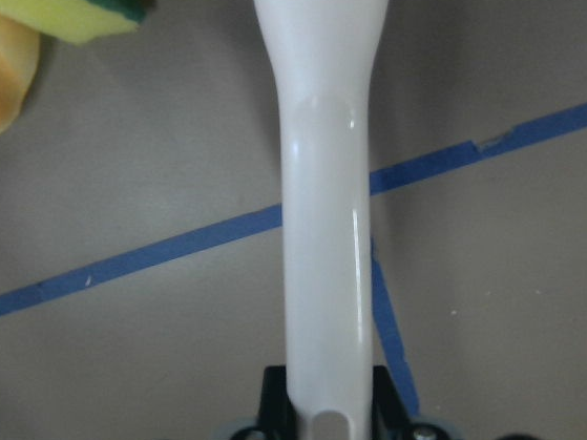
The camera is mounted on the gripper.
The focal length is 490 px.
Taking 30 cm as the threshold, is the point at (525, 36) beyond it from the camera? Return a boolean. False
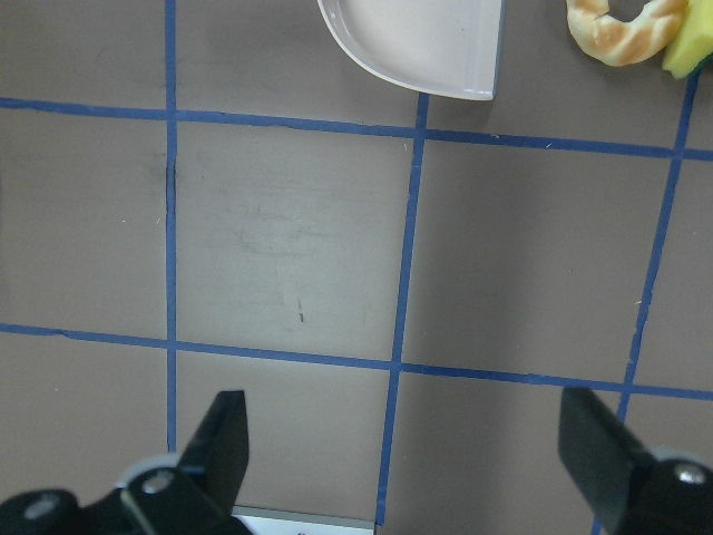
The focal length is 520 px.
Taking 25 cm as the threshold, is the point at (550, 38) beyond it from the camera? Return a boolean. True
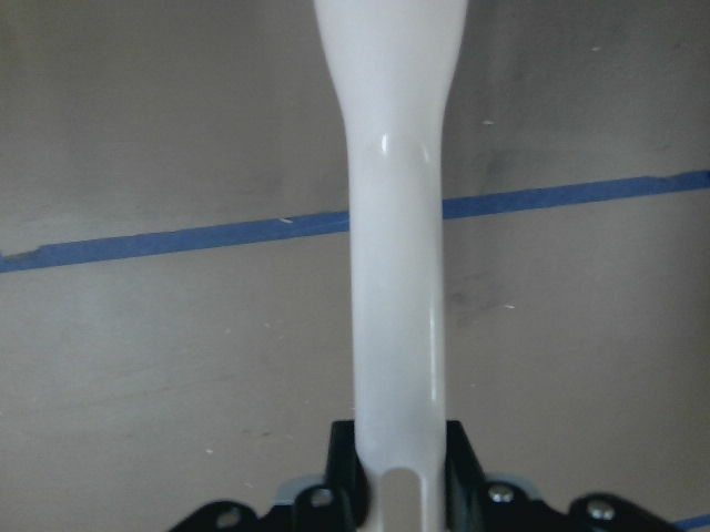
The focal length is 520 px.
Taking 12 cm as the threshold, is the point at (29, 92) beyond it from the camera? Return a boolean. True
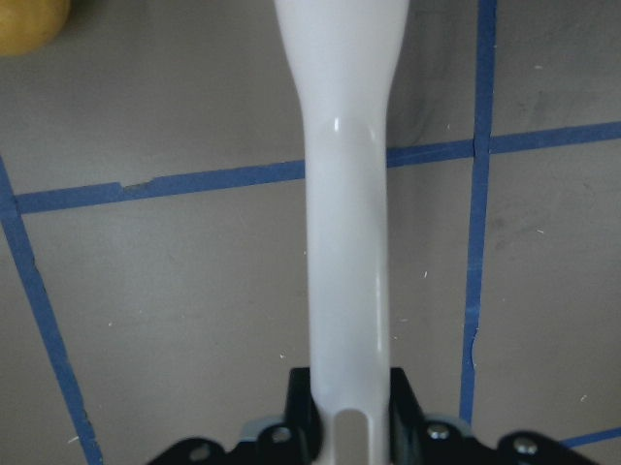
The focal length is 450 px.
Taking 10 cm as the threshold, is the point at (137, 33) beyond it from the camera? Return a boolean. True
